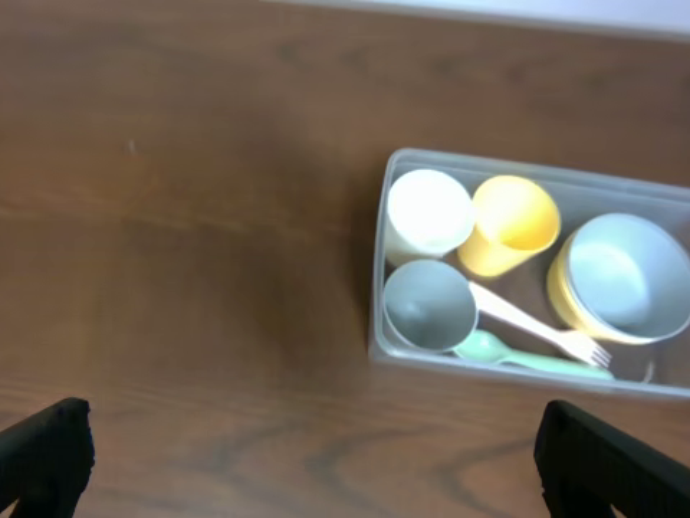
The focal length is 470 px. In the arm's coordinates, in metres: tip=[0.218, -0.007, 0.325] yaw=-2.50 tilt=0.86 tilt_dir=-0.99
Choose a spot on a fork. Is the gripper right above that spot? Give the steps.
Fork: pixel (574, 343)
Where the gripper would land: (277, 450)
Error right in the image ≈ 0.282 m
Error up in the image ≈ 0.099 m
Image right, in the arm's axes = (cos(yaw), sin(yaw)) = (cos(-2.50), sin(-2.50)) = (-0.801, -0.598)
Image up, in the arm's axes = (-sin(yaw), cos(yaw)) = (0.598, -0.801)
Move = error right × image right + error up × image up = 0.282 × (-0.801, -0.598) + 0.099 × (0.598, -0.801) = (-0.167, -0.248) m
Goal = tip + move = (0.218, -0.007) + (-0.167, -0.248) = (0.051, -0.255) m
Distance to move = √((-0.167)² + (-0.248)²) = 0.299 m
Lined up (within 0.02 m)? 0.299 ≥ 0.02, so no
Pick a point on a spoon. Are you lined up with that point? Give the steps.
Spoon: pixel (482, 347)
Where the gripper would land: (277, 450)
Error right in the image ≈ 0.187 m
Error up in the image ≈ 0.092 m
Image right, in the arm's axes = (cos(yaw), sin(yaw)) = (cos(-2.50), sin(-2.50)) = (-0.801, -0.598)
Image up, in the arm's axes = (-sin(yaw), cos(yaw)) = (0.598, -0.801)
Move = error right × image right + error up × image up = 0.187 × (-0.801, -0.598) + 0.092 × (0.598, -0.801) = (-0.095, -0.186) m
Goal = tip + move = (0.218, -0.007) + (-0.095, -0.186) = (0.123, -0.193) m
Distance to move = √((-0.095)² + (-0.186)²) = 0.209 m
Lined up (within 0.02 m)? 0.209 ≥ 0.02, so no
